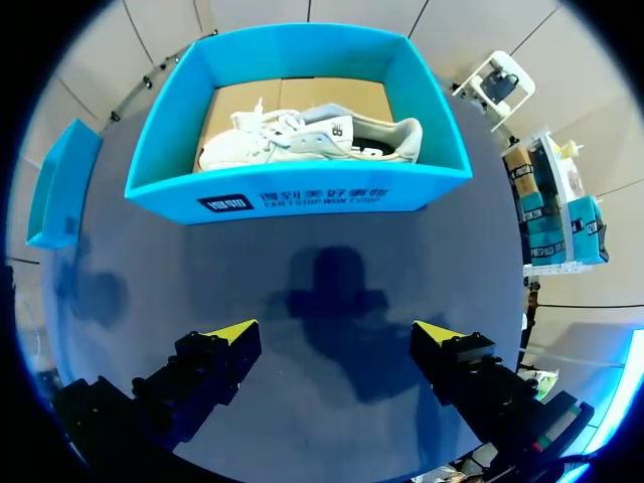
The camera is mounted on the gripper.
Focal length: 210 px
Query: Range to the white shoe at <313, 141>?
A) 19 centimetres B) 72 centimetres C) 140 centimetres D) 37 centimetres
Result: A
Query: What's the distance to the spot at <237, 179> from the camera position?
A) 16 centimetres B) 25 centimetres
Result: A
Query: What is the depth value of the spot at <464, 173>?
A) 18 centimetres B) 40 centimetres
Result: A
Query: Farther one, the spot at <435, 124> or the spot at <322, 385>?
A) the spot at <435, 124> B) the spot at <322, 385>
Result: B
Query: From where this photo was taken, how far away is the spot at <167, 298>?
A) 14 centimetres B) 25 centimetres
Result: B
Query: please estimate depth for the spot at <322, 327>
A) 28 centimetres B) 124 centimetres C) 13 centimetres D) 59 centimetres
Result: A
